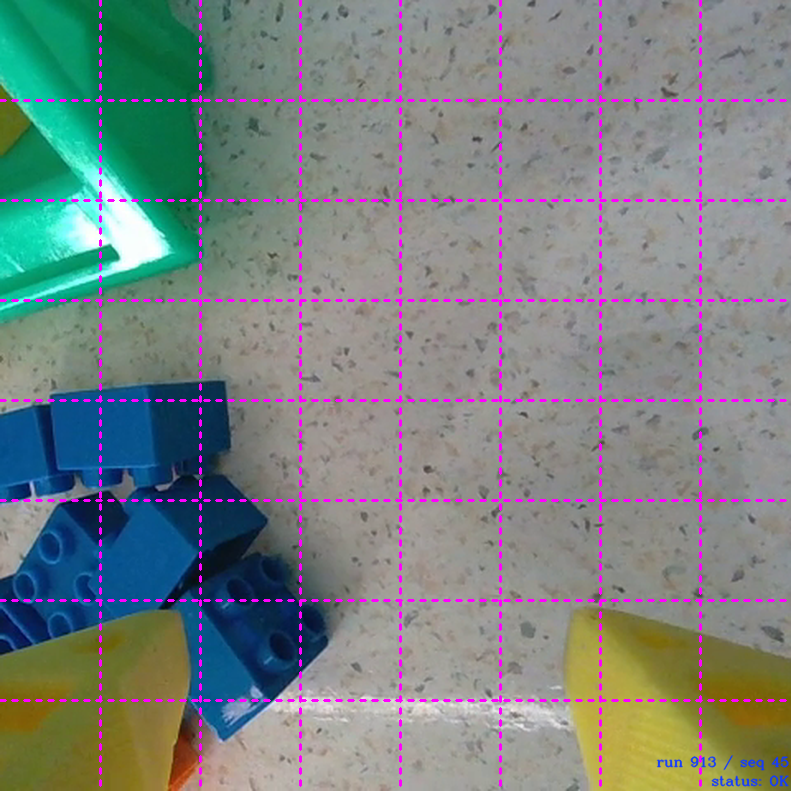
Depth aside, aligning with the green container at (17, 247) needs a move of 3.2 inches left and 1.5 inches up.
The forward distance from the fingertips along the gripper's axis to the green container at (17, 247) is 3.2 inches.
